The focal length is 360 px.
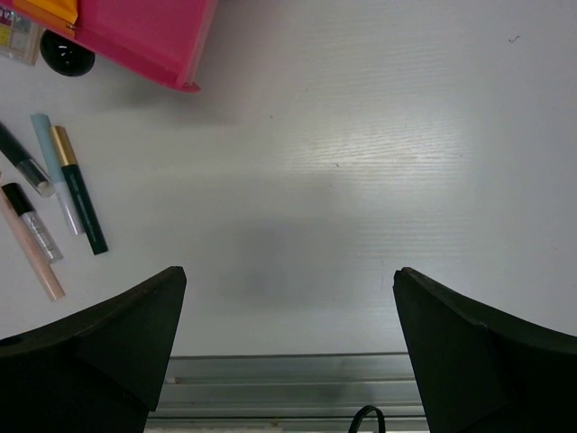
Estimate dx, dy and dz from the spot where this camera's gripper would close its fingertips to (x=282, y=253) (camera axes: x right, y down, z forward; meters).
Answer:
(-0.009, 0.010, 0.201)

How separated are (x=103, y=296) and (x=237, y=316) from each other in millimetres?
144

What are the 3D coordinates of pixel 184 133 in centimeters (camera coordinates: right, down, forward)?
(-10.7, -8.4, 34.2)

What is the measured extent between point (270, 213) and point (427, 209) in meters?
0.150

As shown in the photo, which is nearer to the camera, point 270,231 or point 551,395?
point 551,395

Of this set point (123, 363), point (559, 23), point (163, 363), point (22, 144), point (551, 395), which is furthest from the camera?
point (22, 144)

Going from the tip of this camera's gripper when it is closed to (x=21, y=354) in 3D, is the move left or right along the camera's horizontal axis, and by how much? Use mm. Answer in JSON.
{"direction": "left", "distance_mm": 44}

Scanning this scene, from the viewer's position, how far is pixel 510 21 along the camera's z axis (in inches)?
12.15

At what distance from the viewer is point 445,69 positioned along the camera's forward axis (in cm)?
31.7

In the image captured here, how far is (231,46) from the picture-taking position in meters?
0.329

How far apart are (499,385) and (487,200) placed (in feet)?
0.963

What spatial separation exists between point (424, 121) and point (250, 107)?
162mm

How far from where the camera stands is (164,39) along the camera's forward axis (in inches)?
8.43

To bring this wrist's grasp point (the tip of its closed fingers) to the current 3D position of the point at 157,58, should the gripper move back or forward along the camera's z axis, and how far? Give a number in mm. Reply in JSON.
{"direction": "forward", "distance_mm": 68}

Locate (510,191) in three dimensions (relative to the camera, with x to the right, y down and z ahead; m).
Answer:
(0.200, -0.027, 0.326)

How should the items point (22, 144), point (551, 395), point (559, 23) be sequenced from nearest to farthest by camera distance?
point (551, 395) < point (559, 23) < point (22, 144)

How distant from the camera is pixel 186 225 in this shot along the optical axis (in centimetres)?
35.4

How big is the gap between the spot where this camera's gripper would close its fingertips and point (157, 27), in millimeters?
173

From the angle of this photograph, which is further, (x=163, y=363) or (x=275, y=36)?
(x=275, y=36)

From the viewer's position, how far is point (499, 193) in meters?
0.327

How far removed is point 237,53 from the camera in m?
0.329

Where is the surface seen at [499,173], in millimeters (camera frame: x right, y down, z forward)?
(189, -44, 325)

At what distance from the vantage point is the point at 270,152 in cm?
33.8

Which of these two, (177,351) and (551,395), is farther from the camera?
(177,351)

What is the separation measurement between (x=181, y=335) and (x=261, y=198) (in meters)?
0.167

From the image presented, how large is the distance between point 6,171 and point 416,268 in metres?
0.425

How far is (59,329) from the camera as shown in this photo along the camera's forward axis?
0.082m
